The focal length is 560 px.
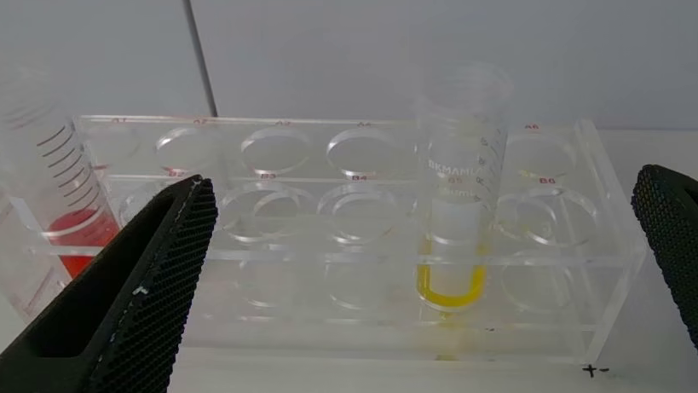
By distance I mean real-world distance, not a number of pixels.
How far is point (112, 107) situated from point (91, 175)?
18.7 centimetres

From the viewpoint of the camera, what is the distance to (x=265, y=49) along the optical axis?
340 millimetres

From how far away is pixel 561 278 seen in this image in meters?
0.24

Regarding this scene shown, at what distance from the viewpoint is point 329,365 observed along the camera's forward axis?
0.23 meters

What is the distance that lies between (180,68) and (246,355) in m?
0.20

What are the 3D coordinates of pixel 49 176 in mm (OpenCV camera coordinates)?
(-100, -7, 191)

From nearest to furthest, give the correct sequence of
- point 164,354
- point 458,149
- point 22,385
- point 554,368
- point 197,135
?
point 22,385
point 164,354
point 458,149
point 554,368
point 197,135

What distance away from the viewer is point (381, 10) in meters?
0.32

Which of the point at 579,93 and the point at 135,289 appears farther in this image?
the point at 579,93

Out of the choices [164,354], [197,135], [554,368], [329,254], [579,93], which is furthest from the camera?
[579,93]

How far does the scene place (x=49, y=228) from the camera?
203 millimetres

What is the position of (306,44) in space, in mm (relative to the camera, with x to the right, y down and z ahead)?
(-25, -90, 335)

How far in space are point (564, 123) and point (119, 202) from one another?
0.27m

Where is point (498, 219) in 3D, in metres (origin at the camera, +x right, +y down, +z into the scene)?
(0.057, 0.009, 0.207)

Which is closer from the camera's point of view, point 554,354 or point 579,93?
point 554,354

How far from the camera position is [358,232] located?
220mm

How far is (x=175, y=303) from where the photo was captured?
104 mm

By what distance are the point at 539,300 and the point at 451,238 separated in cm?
7.1

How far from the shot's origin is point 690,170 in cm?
32.1

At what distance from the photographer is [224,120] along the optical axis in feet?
0.83

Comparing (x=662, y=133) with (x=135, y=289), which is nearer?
(x=135, y=289)

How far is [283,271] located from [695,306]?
18.4cm

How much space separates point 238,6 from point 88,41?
98 mm
